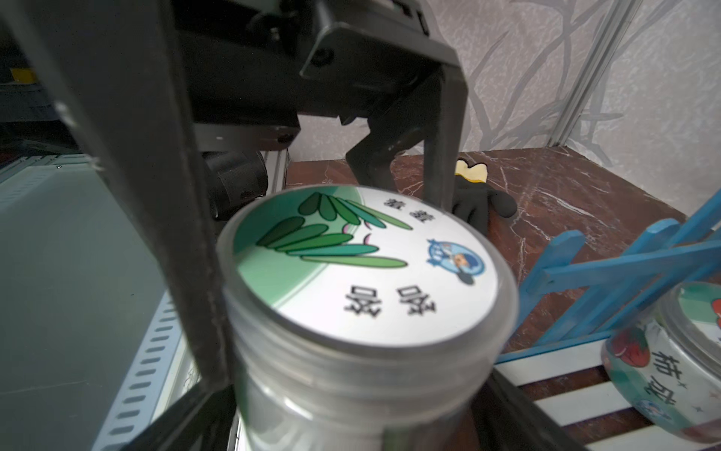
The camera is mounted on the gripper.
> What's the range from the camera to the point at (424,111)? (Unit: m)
0.108 m
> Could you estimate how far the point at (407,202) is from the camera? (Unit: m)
0.101 m
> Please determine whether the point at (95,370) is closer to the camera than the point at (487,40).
yep
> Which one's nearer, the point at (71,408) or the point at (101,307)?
the point at (71,408)
